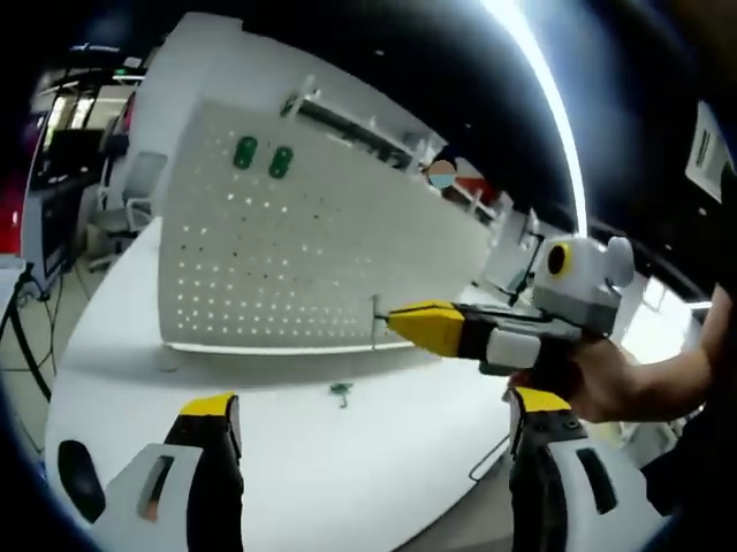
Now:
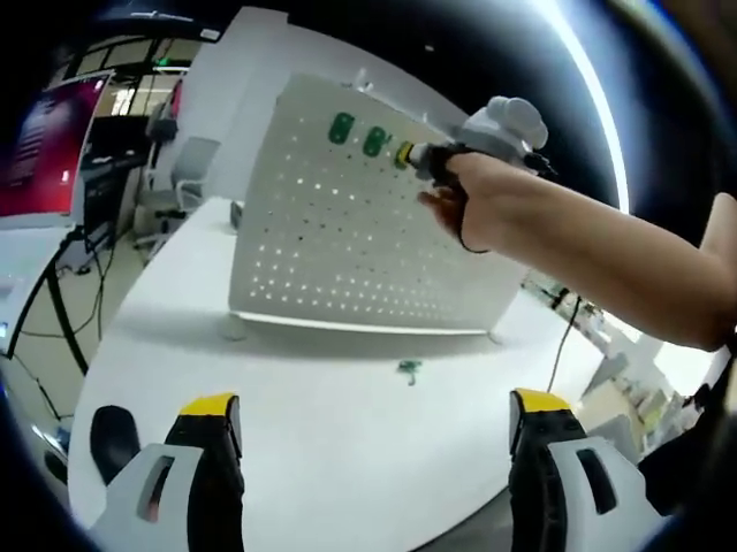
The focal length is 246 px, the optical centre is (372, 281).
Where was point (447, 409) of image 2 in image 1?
[382, 429]
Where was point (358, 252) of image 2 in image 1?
[275, 276]
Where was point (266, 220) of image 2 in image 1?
[181, 252]
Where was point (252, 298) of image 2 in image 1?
[180, 329]
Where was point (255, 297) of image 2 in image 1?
[182, 328]
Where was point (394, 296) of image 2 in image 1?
[318, 316]
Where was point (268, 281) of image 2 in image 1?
[192, 311]
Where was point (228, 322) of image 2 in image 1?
[163, 353]
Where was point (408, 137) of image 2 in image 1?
[315, 155]
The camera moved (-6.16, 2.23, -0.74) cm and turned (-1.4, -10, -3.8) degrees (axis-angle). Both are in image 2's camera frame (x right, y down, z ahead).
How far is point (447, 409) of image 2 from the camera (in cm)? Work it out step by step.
Same point in image 1: (382, 429)
Lens distortion: too large to triangulate
Estimated depth ≈ 34.9 cm
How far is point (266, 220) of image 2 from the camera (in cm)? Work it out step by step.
Same point in image 1: (181, 252)
Lens distortion: too large to triangulate
Estimated depth ≈ 30.0 cm
